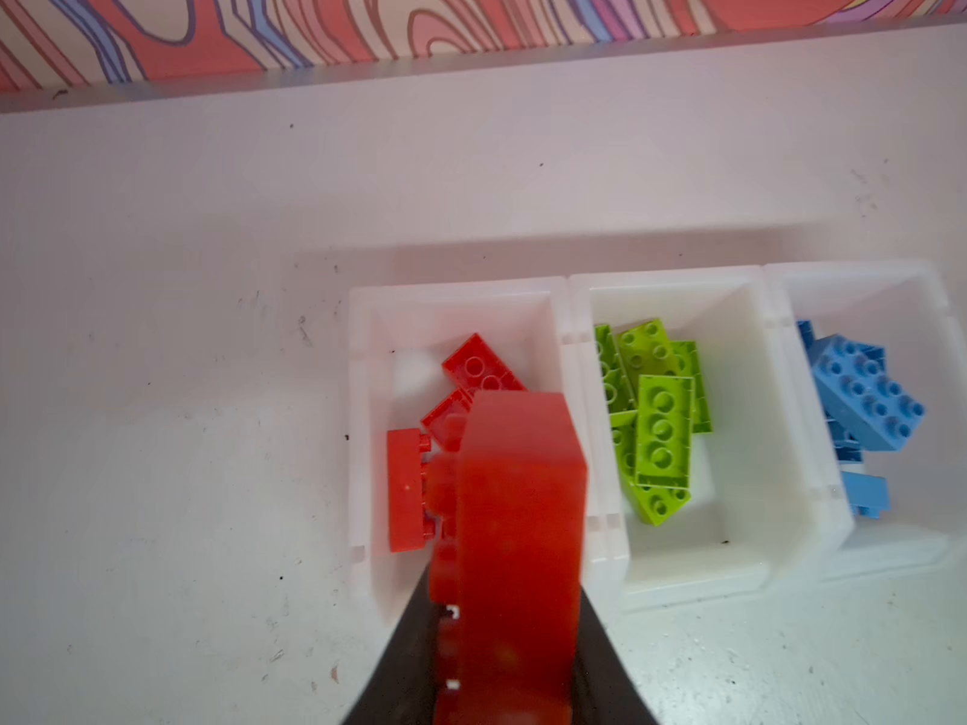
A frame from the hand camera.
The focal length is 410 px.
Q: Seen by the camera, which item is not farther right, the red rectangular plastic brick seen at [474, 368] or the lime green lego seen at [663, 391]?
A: the red rectangular plastic brick
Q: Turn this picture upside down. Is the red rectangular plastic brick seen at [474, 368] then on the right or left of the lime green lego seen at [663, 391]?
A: right
